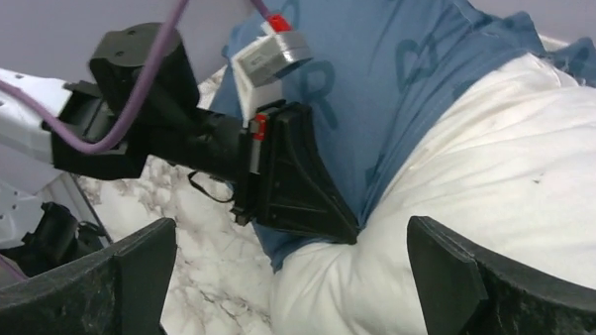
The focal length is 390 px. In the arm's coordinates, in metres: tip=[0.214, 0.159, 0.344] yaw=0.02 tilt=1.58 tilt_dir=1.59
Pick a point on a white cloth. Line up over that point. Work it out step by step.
White cloth: pixel (518, 169)
Where the gripper would land: (355, 328)
Offset right in the picture ≈ 0.106 m
Offset up in the picture ≈ 0.053 m
Picture right, in the arm's axes = (cos(yaw), sin(yaw)) = (cos(0.02), sin(0.02)) = (1.000, 0.020)
Picture up, in the arm's axes = (-sin(yaw), cos(yaw)) = (-0.020, 1.000)
Move = offset right × picture right + offset up × picture up = 0.106 × (1.000, 0.020) + 0.053 × (-0.020, 1.000) = (0.105, 0.055) m
Target = tip + move = (0.214, 0.159) + (0.105, 0.055) = (0.319, 0.214) m
Length of the move = √(0.105² + 0.055²) = 0.119 m
Lined up before the move (within 0.02 m)? 0.119 ≥ 0.02, so no
